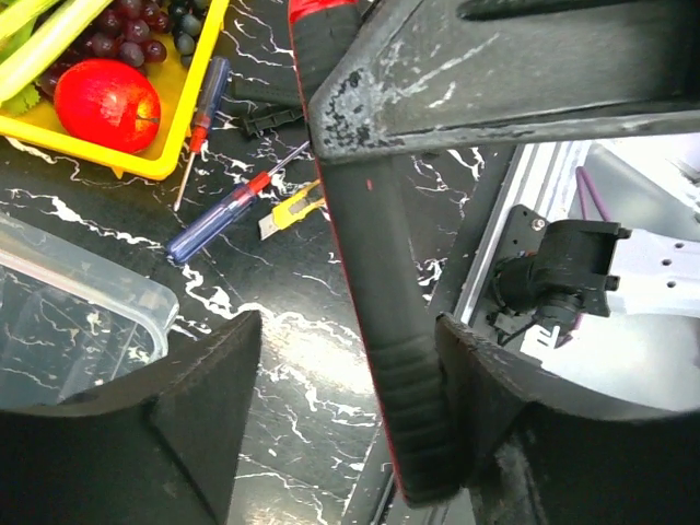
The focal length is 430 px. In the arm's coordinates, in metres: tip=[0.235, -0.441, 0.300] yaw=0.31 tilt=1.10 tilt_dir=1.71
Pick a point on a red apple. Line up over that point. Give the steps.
Red apple: at (107, 104)
Going straight down, the gripper lands at: (346, 321)
Gap right in the image ≈ -0.136 m
Gap up in the image ≈ 0.182 m
Image right, in the arm's axes = (cos(yaw), sin(yaw)) = (cos(0.31), sin(0.31)) = (0.952, 0.305)
Image up, in the arm's axes = (-sin(yaw), cos(yaw)) = (-0.305, 0.952)
Move = gap right * image right + gap up * image up = -0.136 * (0.952, 0.305) + 0.182 * (-0.305, 0.952) = (-0.185, 0.132) m
Target = tip + move = (0.235, -0.441) + (-0.185, 0.132) = (0.050, -0.309) m
Length of the move = sqrt((-0.185)^2 + 0.132^2) = 0.227 m
Already lined up (within 0.02 m)? 0.227 >= 0.02, so no
